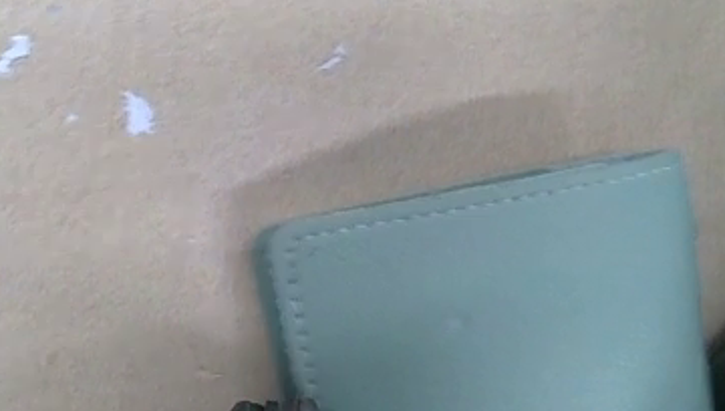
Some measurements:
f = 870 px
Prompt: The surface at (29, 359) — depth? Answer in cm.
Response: 14cm.

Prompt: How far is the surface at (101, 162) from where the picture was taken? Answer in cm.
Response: 14cm.

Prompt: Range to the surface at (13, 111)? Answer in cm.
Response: 14cm.

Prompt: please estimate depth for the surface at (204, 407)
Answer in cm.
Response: 15cm.

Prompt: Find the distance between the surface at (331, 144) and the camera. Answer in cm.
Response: 16cm.

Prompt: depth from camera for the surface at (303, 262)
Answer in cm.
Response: 14cm.

